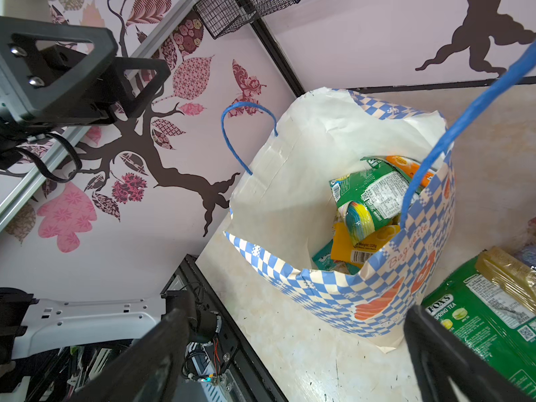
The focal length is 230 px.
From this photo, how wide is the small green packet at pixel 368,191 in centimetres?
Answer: 12.4
